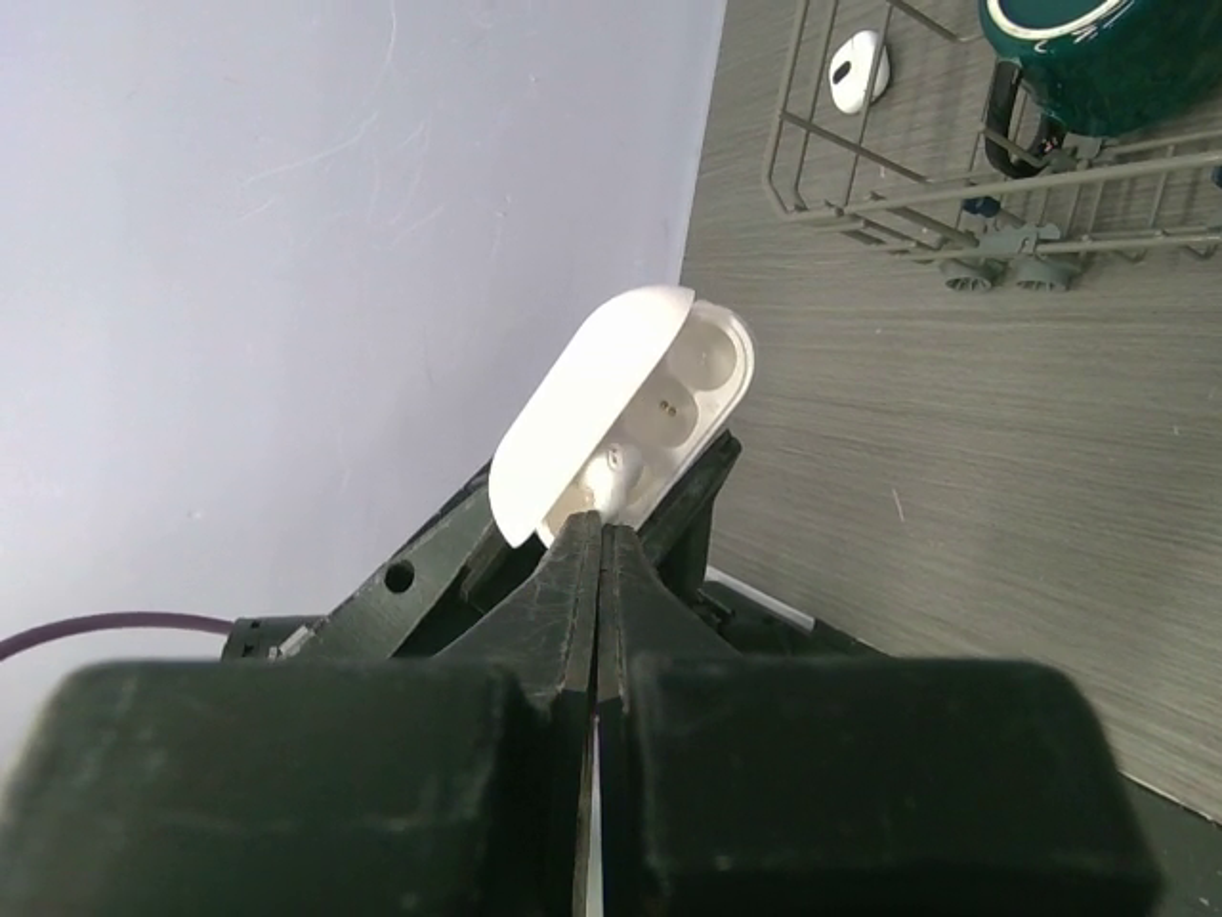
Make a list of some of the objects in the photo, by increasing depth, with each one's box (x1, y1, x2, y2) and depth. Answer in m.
white earbud: [579, 443, 645, 523]; 0.160 m
dark green mug: [980, 0, 1222, 178]; 0.318 m
metal wire dish rack: [764, 0, 1222, 292]; 0.463 m
white earbud: [829, 31, 892, 115]; 0.542 m

